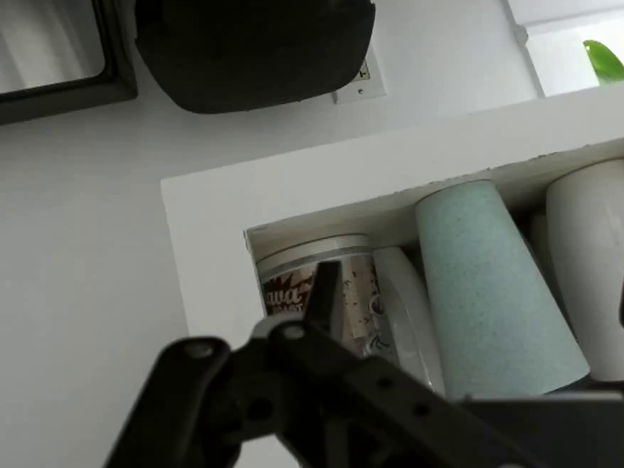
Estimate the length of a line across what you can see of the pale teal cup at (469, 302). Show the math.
Actual span ~ 6.9 cm
Endpoints: (432, 319), (539, 271)
Span in the image = sqrt((539 - 432)**2 + (319 - 271)**2) = 117 px
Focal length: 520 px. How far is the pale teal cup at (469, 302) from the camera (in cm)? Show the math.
Distance = focal length * actual span / span in the image = 520 * 6.9 / 117 = 30.7 cm
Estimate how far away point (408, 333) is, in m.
0.406
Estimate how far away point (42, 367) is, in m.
0.547
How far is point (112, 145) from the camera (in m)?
0.599
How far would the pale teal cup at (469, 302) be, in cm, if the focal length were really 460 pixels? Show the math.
Distance = focal length * actual span / span in the image = 460 * 6.9 / 117 = 27.1 cm
